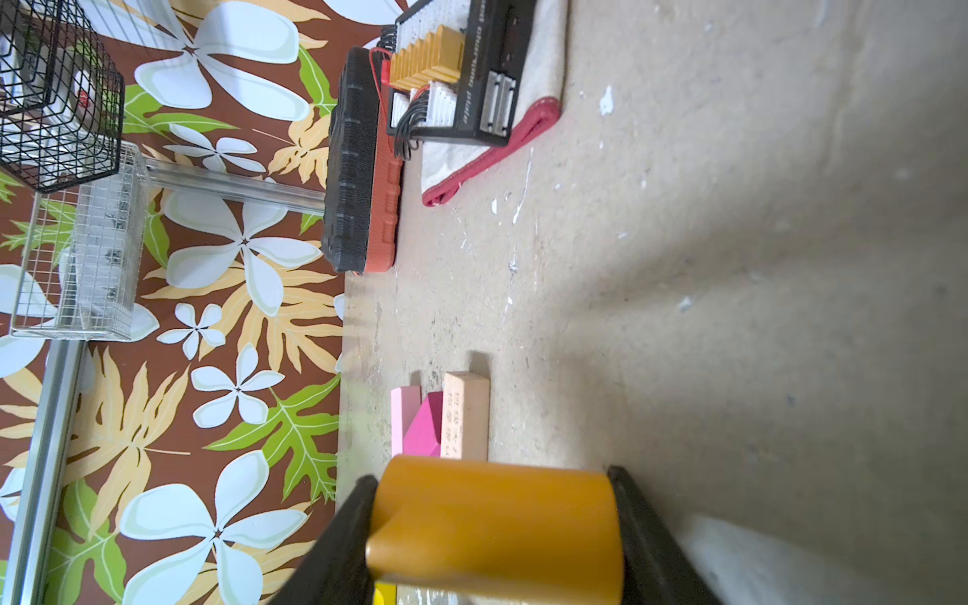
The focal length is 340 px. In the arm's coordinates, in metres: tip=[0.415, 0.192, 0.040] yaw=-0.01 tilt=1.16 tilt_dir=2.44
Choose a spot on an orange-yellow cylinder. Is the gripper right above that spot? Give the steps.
Orange-yellow cylinder: pixel (492, 523)
Where the gripper would land: (577, 473)
Offset right in the image: about 0.018 m, ignoring height (the point only appears left of the landing spot because of the viewpoint)
Offset up in the image: about 0.001 m
Image right, in the arm's axes = (cos(yaw), sin(yaw)) = (cos(-0.01), sin(-0.01)) = (1.000, -0.010)
Image up, in the arm's axes = (-sin(yaw), cos(yaw)) = (0.010, 1.000)
Move = offset right * image right + offset up * image up = 0.018 * (1.000, -0.010) + 0.001 * (0.010, 1.000) = (0.018, 0.001) m
Target = tip + move = (0.415, 0.192) + (0.018, 0.001) = (0.433, 0.193) m
Distance to move = sqrt(0.018^2 + 0.001^2) = 0.018 m
Lined up (within 0.02 m)? 0.018 < 0.02, so yes
